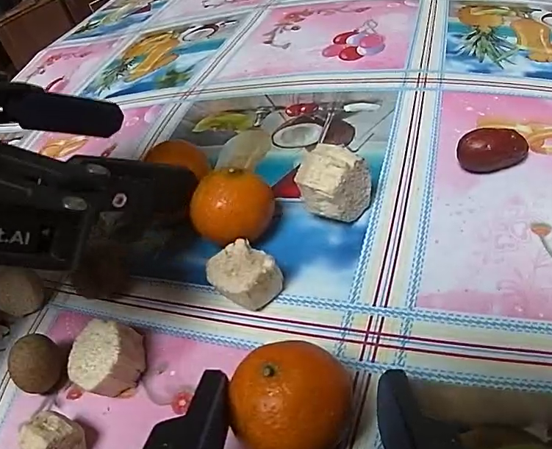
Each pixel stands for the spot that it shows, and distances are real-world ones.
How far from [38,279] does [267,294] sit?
4.39 inches

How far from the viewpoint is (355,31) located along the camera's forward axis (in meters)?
0.289

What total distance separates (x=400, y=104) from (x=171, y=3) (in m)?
0.366

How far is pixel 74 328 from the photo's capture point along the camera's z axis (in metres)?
0.172

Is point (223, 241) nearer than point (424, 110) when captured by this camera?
Yes

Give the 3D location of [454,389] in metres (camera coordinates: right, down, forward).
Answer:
(0.051, 0.047, 0.117)

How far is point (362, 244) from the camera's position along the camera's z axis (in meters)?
0.162

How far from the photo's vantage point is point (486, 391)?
113 millimetres

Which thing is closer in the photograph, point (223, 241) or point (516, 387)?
point (516, 387)

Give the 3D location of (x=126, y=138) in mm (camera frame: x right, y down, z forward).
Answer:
(-93, -55, 267)

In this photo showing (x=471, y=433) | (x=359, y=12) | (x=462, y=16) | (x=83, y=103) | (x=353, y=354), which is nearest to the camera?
(x=471, y=433)

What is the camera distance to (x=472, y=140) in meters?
0.165

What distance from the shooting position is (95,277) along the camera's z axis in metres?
0.173

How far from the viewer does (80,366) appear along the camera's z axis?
0.141m

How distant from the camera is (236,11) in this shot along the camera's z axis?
14.93 inches

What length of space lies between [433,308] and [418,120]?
101mm

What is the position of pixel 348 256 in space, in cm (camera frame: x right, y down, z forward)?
(2.6, 1.1, 16.0)

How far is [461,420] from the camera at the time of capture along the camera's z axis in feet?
0.360

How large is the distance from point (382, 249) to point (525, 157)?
0.078 m

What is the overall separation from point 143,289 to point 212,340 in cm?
4.3

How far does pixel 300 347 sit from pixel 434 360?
0.045 meters

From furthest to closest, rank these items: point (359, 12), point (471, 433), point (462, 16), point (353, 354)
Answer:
point (359, 12) → point (462, 16) → point (353, 354) → point (471, 433)

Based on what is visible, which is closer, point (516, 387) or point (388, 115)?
point (516, 387)
